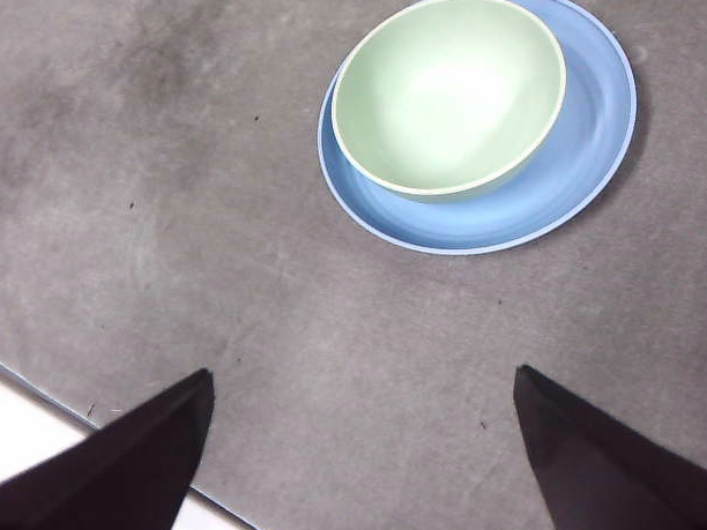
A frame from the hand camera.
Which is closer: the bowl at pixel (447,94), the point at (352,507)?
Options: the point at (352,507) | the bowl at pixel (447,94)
the point at (352,507)
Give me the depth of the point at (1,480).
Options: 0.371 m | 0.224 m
0.371 m
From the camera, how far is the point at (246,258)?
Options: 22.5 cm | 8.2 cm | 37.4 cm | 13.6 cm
37.4 cm
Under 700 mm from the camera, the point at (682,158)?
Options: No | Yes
Yes
